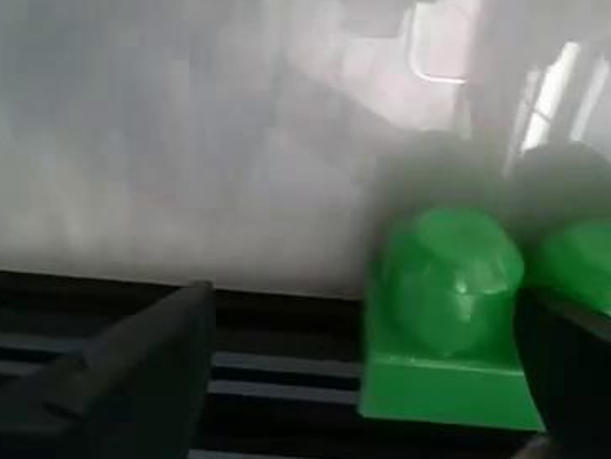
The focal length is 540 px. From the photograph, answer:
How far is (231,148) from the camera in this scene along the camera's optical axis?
11.3cm

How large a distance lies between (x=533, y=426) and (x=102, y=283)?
0.106 metres

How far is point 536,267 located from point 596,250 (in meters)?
0.013

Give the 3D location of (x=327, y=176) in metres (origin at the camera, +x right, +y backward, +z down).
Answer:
(0.005, -0.116, -0.011)

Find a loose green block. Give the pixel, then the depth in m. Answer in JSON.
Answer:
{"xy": [446, 312], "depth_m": 0.103}

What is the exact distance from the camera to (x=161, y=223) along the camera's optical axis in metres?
0.130

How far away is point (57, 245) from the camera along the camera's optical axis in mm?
139

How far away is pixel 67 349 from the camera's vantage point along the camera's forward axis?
127 millimetres

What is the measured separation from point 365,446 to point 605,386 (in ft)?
0.297

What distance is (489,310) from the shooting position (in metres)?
0.104

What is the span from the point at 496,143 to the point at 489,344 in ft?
0.133

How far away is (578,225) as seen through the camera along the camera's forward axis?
0.113 metres

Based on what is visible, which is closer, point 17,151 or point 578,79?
point 578,79

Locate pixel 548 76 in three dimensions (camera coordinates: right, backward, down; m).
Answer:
(0.044, -0.095, -0.028)

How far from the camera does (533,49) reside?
0.092m

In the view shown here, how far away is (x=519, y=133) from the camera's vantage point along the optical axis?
104mm

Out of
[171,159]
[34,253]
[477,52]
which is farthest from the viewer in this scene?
[34,253]

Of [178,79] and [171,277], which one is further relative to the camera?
[171,277]
